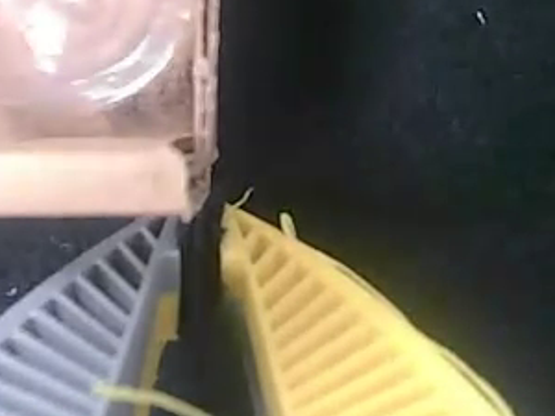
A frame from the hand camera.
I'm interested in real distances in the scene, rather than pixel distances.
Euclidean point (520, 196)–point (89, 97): 7.3cm
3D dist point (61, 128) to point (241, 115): 3.0cm
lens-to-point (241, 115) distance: 14.1cm
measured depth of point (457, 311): 14.2cm
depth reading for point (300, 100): 14.0cm
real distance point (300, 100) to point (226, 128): 1.3cm
